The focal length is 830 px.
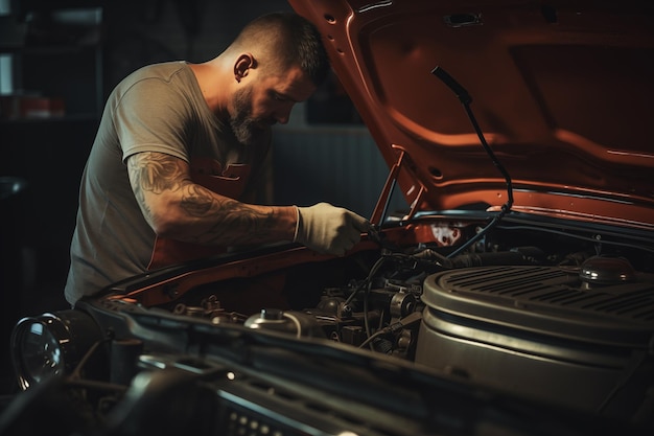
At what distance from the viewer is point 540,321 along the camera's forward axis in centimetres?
136

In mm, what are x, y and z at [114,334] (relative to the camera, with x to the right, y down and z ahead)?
(-390, 213, 1520)

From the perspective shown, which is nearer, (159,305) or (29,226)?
(159,305)

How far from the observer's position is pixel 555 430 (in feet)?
3.38

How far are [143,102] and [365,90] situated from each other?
0.59 meters

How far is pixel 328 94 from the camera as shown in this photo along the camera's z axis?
6375 millimetres

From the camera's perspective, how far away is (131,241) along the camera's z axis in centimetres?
210

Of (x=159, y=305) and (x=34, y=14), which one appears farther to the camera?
(x=34, y=14)

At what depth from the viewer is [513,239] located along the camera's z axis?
2.41 m

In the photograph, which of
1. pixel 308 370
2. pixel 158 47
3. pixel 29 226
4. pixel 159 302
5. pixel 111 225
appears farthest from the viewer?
pixel 158 47

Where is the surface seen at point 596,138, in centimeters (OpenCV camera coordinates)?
(66, -20, 204)

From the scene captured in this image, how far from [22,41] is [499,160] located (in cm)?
441

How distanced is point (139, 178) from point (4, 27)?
442cm

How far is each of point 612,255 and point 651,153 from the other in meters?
0.29

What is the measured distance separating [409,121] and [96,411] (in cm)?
122

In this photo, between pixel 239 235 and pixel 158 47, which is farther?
pixel 158 47

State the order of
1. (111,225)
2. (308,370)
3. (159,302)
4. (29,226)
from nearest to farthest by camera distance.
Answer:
(308,370) < (159,302) < (111,225) < (29,226)

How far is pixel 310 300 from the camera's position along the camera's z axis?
2.11 metres

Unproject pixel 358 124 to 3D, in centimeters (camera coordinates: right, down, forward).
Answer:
(24, -70, 628)

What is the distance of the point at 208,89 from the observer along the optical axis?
7.07ft

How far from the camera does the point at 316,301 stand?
212 centimetres

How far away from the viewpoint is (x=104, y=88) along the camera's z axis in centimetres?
703

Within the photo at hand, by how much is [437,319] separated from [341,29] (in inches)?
34.0
